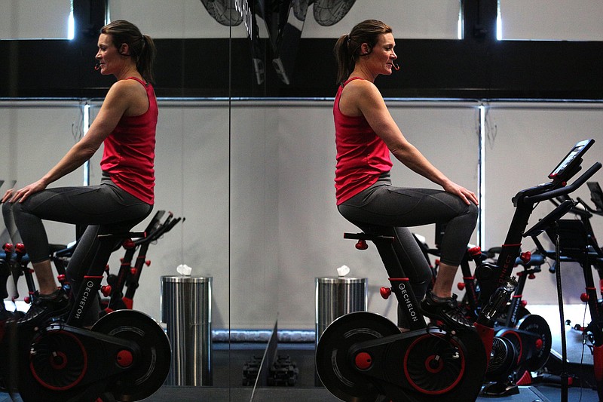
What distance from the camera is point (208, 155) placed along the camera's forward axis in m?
1.92

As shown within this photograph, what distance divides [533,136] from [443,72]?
111 centimetres

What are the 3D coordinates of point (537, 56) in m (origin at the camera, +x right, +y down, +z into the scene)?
(2.31, -1.42, 6.33)

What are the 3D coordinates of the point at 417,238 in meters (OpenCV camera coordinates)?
(0.85, 0.28, 4.74)

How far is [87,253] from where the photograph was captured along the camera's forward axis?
1.01m

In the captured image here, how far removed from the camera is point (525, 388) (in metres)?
3.72

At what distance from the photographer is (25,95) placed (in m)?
0.81

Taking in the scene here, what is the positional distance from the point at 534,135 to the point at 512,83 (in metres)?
0.58

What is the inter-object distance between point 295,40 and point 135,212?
4.34m

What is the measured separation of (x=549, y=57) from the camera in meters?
6.31

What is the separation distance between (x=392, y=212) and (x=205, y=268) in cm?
89

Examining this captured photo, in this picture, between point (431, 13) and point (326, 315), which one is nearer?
point (326, 315)

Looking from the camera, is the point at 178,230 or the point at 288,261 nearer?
the point at 178,230

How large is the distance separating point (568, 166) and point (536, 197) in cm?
21

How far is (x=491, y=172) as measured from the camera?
6.46 meters

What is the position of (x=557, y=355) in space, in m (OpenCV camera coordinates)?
(1.89, 1.14, 4.79)

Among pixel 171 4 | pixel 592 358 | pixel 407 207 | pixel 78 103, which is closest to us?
pixel 78 103

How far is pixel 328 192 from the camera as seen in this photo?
6.61m

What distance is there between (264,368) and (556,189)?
217 cm

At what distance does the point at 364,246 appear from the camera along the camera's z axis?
265 cm

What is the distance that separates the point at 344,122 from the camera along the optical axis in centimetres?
258

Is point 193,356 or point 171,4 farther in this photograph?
point 193,356

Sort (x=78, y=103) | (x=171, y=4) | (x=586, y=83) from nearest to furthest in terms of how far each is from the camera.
1. (x=78, y=103)
2. (x=171, y=4)
3. (x=586, y=83)
